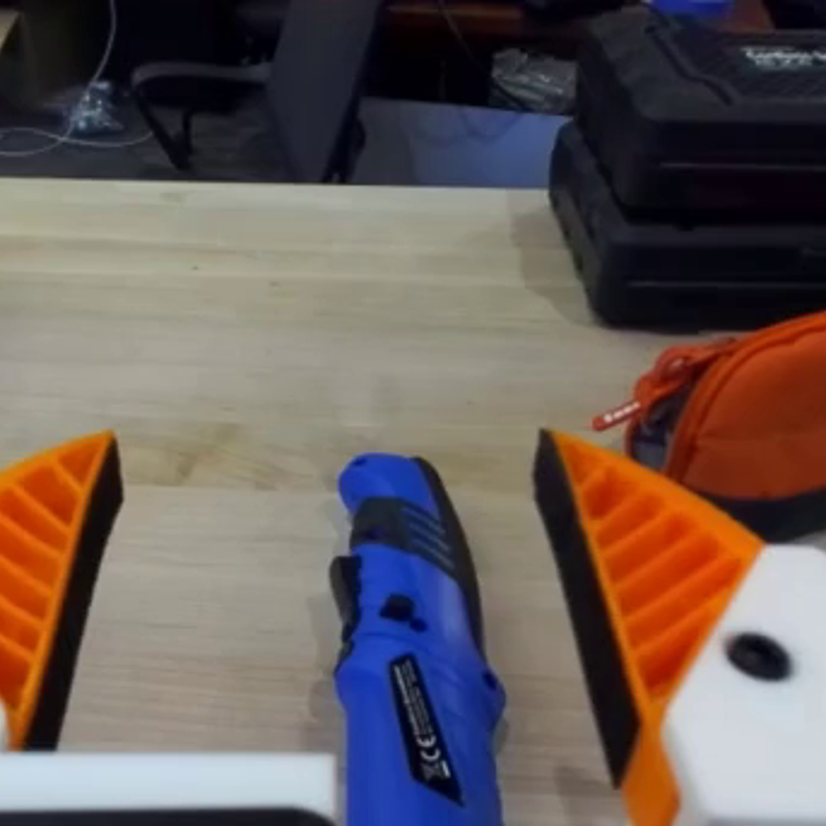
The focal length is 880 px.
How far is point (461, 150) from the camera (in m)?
1.43
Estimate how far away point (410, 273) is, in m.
0.55
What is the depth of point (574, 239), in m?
0.54
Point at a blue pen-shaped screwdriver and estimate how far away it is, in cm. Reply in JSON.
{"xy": [403, 636], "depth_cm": 29.3}
